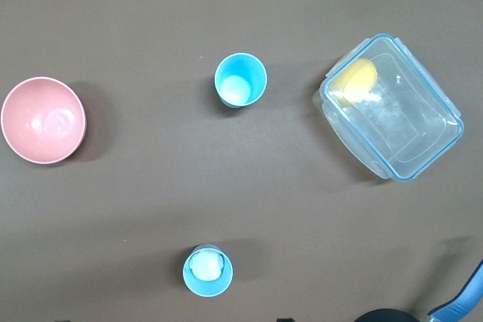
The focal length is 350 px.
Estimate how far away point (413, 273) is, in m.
0.612
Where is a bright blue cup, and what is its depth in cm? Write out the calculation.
Location: (241, 77)
Opposite edges: (217, 91), (264, 67)
Apparent span = √((264 - 217)² + (91 - 67)²) = 53 px
Physical span ≈ 8.3 cm
Depth = focal length · physical span / apparent span = 350 · 8.3 / 53 = 54.8 cm
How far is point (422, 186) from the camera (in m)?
0.597
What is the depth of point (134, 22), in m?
0.573
